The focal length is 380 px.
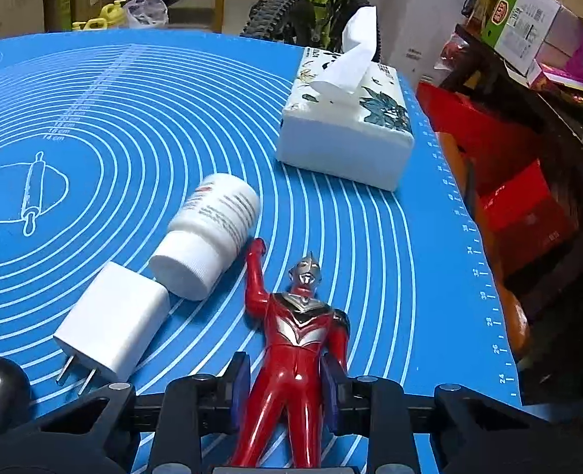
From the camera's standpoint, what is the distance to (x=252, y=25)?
513 mm

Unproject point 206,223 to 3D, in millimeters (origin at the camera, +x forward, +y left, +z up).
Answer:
(170, 39, 7)

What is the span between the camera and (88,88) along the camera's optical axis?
1.032 ft

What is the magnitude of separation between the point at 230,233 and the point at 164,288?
0.04 meters

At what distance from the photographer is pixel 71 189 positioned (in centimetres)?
22.1

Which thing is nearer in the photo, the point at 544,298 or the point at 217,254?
the point at 217,254

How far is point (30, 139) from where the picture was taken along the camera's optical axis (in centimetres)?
25.1

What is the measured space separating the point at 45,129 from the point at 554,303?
2.498 ft

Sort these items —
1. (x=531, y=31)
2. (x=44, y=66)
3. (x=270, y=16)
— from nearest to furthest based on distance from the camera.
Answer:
(x=44, y=66), (x=270, y=16), (x=531, y=31)

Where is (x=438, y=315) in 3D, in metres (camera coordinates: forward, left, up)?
(0.207, -0.086, -0.044)

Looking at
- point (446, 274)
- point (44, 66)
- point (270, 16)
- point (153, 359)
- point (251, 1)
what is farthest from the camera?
point (251, 1)

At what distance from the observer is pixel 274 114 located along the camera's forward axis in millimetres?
319

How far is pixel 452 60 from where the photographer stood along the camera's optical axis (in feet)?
3.42

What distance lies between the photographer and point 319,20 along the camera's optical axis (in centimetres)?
72.4

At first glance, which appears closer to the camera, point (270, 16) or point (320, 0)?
point (270, 16)

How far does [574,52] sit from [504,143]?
0.31 m

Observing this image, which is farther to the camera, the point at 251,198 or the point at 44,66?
the point at 44,66

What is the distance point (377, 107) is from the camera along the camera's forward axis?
247 millimetres

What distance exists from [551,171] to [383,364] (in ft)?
2.54

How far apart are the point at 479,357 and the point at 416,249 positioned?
0.266 feet

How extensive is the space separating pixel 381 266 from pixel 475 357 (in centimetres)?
7.9

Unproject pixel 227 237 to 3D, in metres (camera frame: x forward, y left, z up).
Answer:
(0.174, 0.029, 0.000)

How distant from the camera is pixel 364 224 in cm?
24.5
